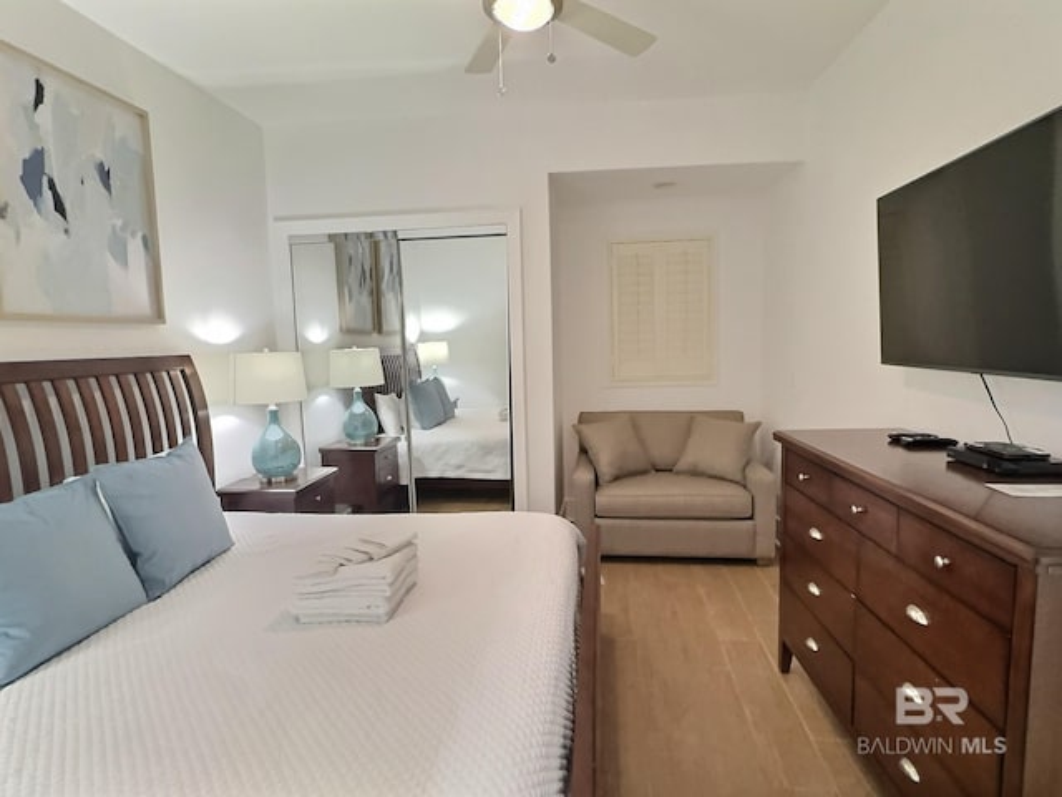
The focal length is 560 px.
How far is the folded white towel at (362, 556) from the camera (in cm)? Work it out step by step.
Opposite edges: (300, 574), (417, 538)
Real size ~ 36.4 cm
Size in pixels = sqrt((417 - 300)**2 + (574 - 538)**2) = 122 px
Distance = focal length * real size / size in pixels = 560 * 36.4 / 122 = 167.1 cm
